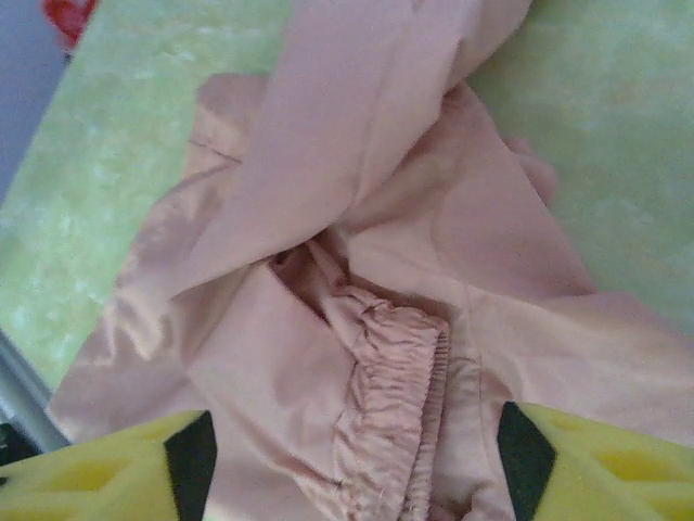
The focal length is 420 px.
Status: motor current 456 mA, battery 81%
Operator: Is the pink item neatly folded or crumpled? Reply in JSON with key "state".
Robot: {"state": "crumpled"}
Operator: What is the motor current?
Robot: The motor current is 456 mA.
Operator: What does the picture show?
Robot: A crumpled pink garment with a gathered elastic section lies on a mottled green surface, with yellow and black gripper fingers at the bottom edge.
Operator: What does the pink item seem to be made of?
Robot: Thin, smooth woven fabric
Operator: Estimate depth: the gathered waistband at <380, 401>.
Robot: 201 mm
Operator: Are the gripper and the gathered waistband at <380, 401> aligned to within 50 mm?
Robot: No
